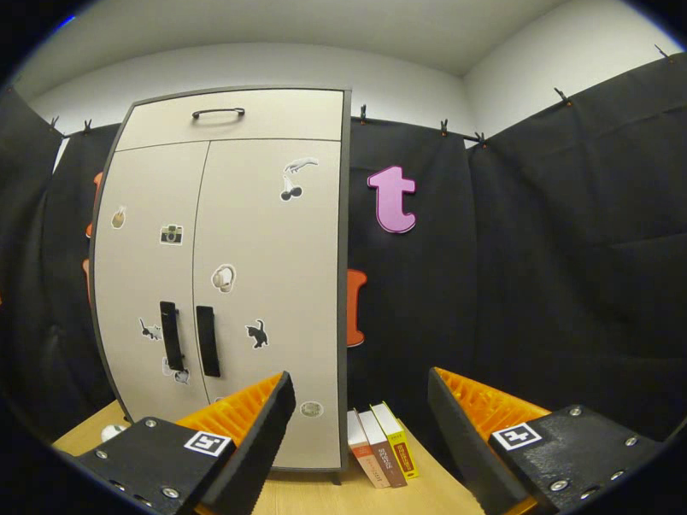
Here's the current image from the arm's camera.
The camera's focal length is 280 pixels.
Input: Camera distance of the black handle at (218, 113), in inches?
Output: 18.5 in
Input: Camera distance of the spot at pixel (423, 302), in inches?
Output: 44.3 in
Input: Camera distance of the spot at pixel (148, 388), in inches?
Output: 15.9 in
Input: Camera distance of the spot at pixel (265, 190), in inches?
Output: 18.5 in
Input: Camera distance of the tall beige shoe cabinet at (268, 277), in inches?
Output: 18.2 in
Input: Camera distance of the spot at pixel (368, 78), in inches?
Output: 69.2 in
